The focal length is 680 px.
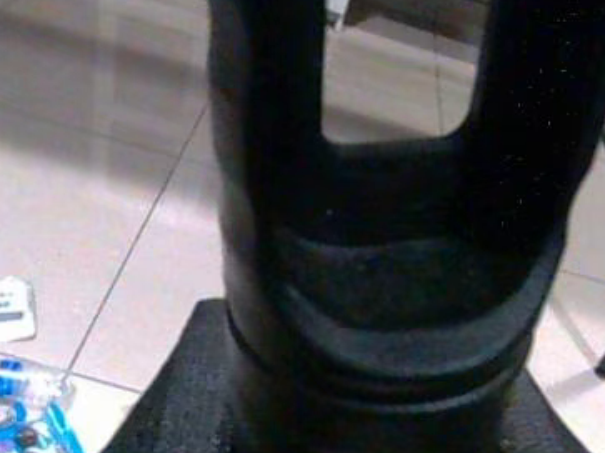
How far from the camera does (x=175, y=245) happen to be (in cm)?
105.2

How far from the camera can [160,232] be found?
106.6 cm

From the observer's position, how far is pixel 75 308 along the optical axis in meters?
0.910

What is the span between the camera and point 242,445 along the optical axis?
0.060m

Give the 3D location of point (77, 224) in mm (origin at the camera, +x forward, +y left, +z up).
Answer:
(1035, 350, 2)

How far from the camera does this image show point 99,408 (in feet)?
2.632

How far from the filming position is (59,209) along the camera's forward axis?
105.0 cm

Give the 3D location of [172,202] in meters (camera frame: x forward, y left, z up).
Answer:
(1.129, 0.219, 0.038)

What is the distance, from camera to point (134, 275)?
3.220 feet

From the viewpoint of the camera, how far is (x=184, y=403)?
6.5 cm

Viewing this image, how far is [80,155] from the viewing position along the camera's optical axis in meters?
1.165

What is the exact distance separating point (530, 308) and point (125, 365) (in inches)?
33.74

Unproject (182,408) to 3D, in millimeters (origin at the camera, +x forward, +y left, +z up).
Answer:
(65, 12, -18)
